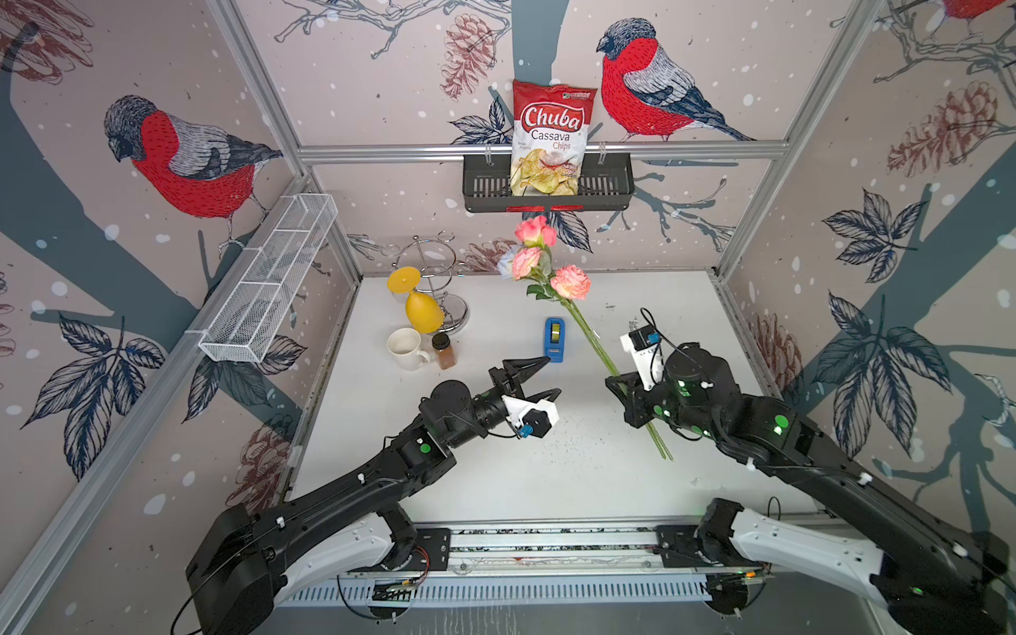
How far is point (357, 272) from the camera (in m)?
1.253
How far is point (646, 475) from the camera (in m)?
0.839
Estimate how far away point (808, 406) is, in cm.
90.9
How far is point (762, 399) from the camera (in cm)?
48.8
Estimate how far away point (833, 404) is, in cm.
83.3
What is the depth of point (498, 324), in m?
1.089
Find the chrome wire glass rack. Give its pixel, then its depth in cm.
(433, 255), 122.5 cm
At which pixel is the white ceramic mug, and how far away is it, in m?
(404, 344), 0.991 m
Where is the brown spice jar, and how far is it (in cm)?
(441, 342), 94.8 cm
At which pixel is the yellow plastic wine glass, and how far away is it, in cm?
(423, 313), 92.1 cm
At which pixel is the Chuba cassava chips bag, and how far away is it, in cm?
(549, 145), 86.3 cm
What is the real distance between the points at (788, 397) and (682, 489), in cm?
40.3
